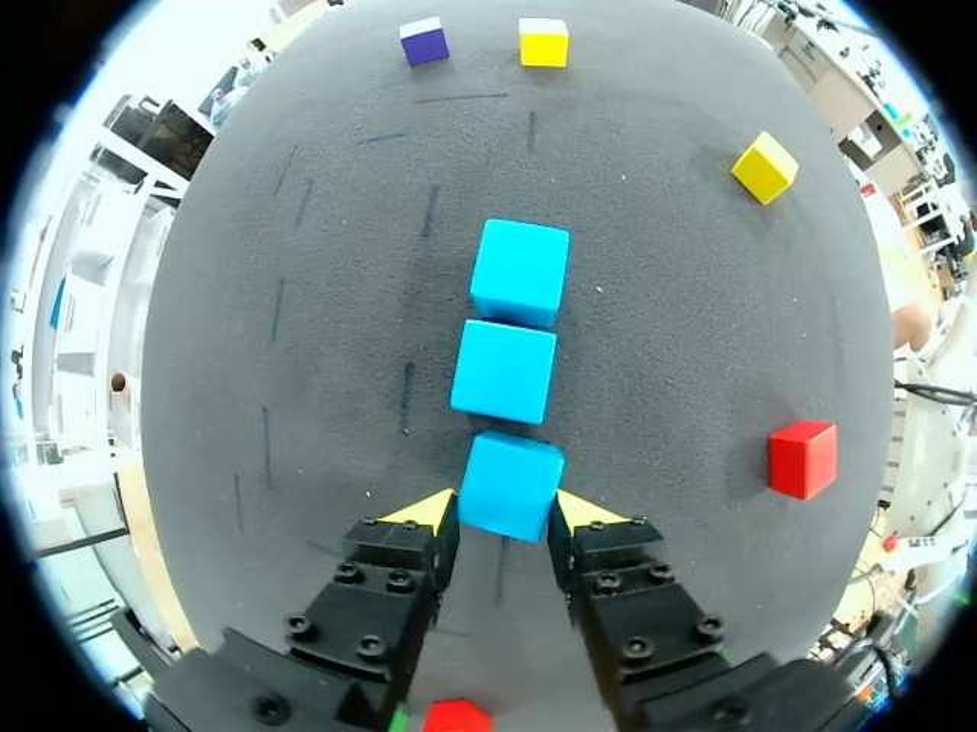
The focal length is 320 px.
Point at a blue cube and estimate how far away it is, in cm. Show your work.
Position in the image: (521, 263)
Edges: (475, 265), (564, 280)
Span in the image = sqrt((564 - 475)^2 + (280 - 265)^2) = 90 px
Physical span: about 3.0 cm
Distance = focal length * physical span / span in the image = 320 * 3.0 / 90 = 10.7 cm
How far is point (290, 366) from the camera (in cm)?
13.7
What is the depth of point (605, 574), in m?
0.06
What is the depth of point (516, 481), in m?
0.10
